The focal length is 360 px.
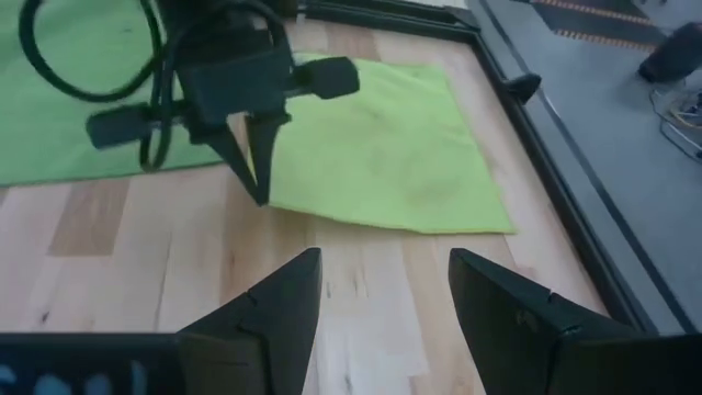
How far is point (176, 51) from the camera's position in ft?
0.695

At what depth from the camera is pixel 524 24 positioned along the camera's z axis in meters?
2.943

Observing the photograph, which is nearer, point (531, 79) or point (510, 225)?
point (510, 225)

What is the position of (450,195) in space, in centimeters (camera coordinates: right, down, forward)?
(11.7, -0.4, 42.7)

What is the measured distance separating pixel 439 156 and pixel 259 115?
0.886 ft

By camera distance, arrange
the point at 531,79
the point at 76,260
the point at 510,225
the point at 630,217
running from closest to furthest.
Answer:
the point at 76,260 → the point at 510,225 → the point at 531,79 → the point at 630,217

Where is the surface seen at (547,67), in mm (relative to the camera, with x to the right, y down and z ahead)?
(1446, -974, 2612)

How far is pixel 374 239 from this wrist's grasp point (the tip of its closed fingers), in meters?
0.259

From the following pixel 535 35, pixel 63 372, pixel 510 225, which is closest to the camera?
pixel 63 372

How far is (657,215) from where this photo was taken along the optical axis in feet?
6.316

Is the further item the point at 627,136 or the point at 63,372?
the point at 627,136

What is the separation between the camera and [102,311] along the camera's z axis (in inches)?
10.65

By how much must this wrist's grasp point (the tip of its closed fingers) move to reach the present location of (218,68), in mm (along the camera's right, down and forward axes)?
(-83, -89, 83)

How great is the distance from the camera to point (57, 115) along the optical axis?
1.158ft

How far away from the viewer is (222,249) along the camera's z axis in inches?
12.66

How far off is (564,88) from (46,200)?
9.576 ft

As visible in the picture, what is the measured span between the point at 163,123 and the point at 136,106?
0.018 meters

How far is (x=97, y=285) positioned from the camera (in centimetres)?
28.0

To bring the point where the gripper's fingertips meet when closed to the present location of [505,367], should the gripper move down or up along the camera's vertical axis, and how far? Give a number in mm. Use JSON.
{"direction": "down", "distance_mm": 17}

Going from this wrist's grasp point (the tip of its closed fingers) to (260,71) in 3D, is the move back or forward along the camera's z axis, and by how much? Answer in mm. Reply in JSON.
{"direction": "forward", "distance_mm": 90}

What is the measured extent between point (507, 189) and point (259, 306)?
44.7cm

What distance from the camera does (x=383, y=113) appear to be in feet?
1.576

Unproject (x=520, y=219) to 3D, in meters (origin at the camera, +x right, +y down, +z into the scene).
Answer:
(0.205, 0.025, 0.433)

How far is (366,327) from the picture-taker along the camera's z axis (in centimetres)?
31.4

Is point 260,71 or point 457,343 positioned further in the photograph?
point 457,343

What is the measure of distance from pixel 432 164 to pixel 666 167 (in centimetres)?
259.8

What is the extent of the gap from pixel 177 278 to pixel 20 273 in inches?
4.39
